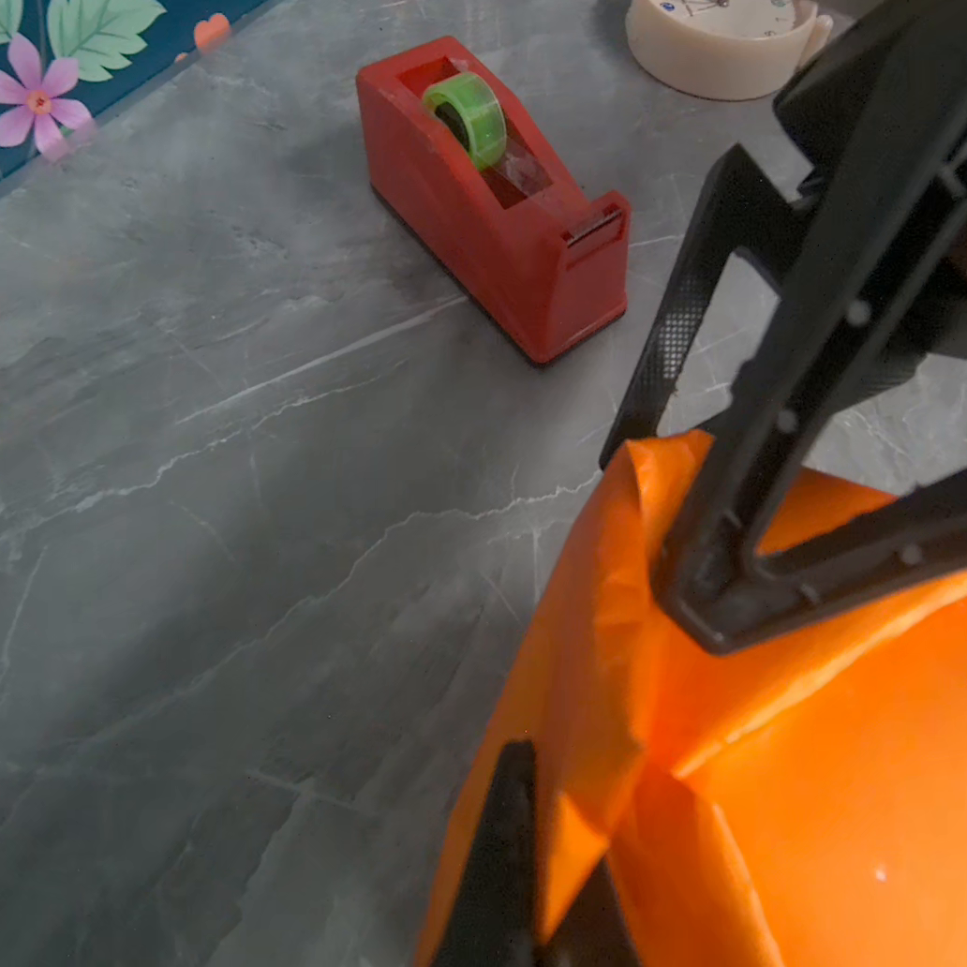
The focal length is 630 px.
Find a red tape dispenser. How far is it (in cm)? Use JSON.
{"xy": [495, 209], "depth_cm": 28.0}
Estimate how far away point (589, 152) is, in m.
0.389
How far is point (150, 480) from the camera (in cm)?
26.3
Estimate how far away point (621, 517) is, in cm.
9.9
